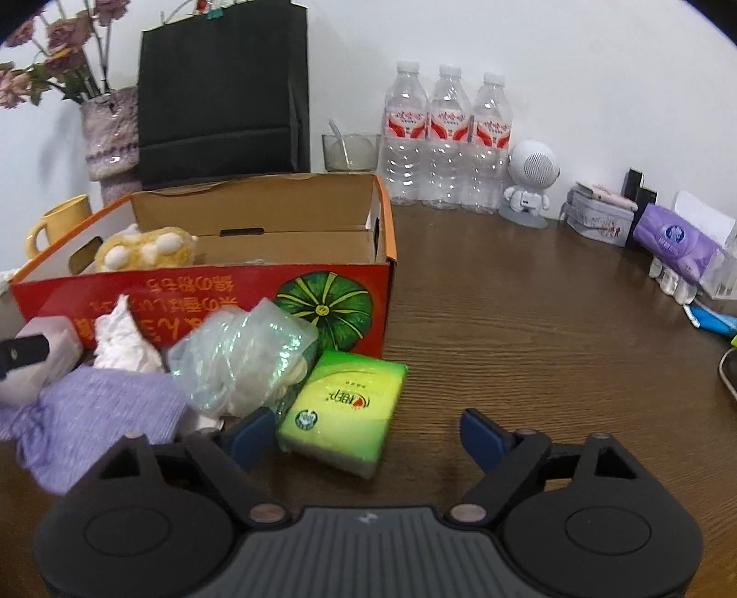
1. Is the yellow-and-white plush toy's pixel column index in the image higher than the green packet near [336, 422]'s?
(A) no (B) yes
A
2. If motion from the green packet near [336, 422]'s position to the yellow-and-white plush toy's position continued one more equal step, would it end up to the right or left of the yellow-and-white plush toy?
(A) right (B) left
B
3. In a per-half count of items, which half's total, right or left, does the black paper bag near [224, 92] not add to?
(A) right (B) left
A
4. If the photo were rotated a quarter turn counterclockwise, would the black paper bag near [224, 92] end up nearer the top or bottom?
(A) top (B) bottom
B
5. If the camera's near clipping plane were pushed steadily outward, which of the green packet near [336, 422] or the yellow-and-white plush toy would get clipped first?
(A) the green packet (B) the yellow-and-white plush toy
A
